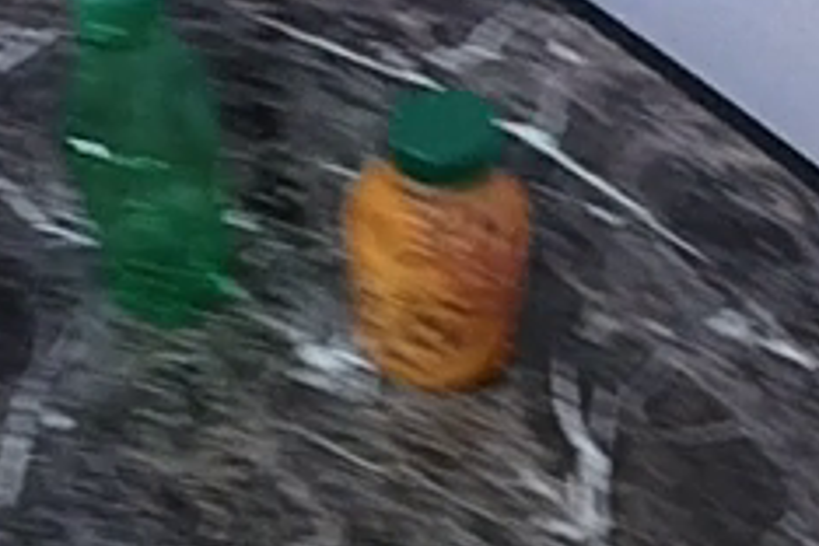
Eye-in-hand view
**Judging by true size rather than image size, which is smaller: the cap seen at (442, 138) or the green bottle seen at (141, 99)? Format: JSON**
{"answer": "cap"}

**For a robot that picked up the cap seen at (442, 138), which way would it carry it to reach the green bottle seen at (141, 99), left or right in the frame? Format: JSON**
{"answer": "left"}

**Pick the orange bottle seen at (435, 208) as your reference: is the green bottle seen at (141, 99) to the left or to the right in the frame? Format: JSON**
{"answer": "left"}

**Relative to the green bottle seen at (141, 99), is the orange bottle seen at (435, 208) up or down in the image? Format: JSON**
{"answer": "down"}

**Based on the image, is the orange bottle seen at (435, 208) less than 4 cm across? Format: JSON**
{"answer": false}

